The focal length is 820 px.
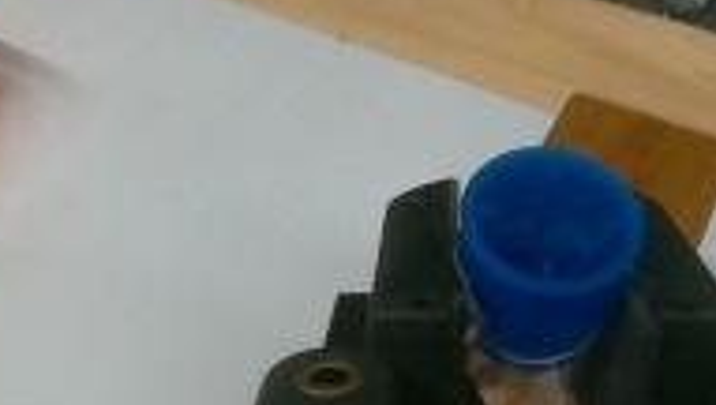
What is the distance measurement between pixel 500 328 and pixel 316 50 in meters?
0.246

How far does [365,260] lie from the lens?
0.817ft

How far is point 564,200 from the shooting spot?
84 millimetres

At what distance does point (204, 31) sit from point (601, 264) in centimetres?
27.4

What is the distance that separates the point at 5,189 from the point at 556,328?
0.802 ft

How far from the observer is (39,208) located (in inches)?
10.92

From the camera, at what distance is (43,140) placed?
0.299 meters

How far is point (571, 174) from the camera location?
0.273 ft

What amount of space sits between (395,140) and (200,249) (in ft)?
0.245

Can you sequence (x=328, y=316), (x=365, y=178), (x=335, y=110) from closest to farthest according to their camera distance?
(x=328, y=316), (x=365, y=178), (x=335, y=110)

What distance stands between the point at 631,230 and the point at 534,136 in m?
0.202

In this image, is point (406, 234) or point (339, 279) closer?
point (406, 234)

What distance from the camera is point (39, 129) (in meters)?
0.302

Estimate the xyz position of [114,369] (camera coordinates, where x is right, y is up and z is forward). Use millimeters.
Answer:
(-67, -47, 234)

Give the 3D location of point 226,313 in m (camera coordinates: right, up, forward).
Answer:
(-0.037, -0.032, 0.242)

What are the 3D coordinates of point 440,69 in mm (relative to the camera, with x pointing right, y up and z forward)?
(35, 55, 335)

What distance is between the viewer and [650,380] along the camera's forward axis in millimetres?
75

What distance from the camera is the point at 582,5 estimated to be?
35.5cm

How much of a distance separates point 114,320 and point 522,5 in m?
0.221

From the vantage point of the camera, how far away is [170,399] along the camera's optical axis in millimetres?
226

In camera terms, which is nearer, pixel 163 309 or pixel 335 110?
pixel 163 309

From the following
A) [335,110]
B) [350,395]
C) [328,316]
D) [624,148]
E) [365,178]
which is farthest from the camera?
[335,110]

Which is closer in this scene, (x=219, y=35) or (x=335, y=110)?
(x=335, y=110)
